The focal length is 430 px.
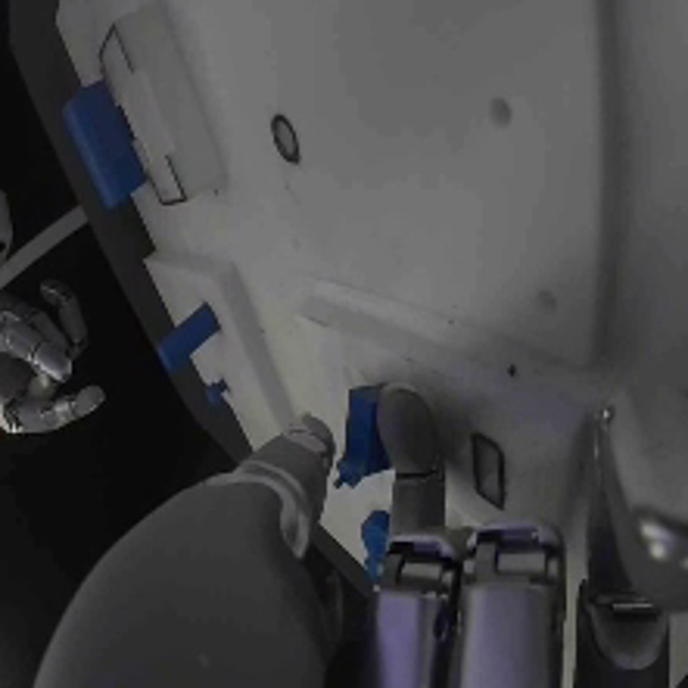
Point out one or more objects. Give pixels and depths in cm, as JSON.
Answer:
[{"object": "board", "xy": [621, 113], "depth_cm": 6.1}]

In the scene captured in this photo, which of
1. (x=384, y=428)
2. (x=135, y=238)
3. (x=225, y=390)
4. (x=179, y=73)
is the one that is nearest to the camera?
(x=384, y=428)

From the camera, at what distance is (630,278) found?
0.072 meters

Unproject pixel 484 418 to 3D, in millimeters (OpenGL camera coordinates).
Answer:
(38, -15, -112)

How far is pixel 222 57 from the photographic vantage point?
14.0cm

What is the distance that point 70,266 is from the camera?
3.488 feet

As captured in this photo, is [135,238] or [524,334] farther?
[135,238]

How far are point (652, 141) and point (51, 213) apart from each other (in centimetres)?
142.3

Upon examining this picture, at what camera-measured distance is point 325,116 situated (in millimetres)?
106

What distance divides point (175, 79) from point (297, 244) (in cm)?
8.0

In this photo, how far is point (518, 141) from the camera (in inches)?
2.79

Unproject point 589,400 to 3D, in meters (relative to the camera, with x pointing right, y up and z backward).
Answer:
(0.058, -0.008, -0.090)

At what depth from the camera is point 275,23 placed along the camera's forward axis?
103 mm

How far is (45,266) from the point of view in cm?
102.5

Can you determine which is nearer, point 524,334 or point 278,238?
point 524,334

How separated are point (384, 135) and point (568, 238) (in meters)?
0.044

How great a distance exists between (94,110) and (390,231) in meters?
0.205

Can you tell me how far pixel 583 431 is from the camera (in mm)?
92
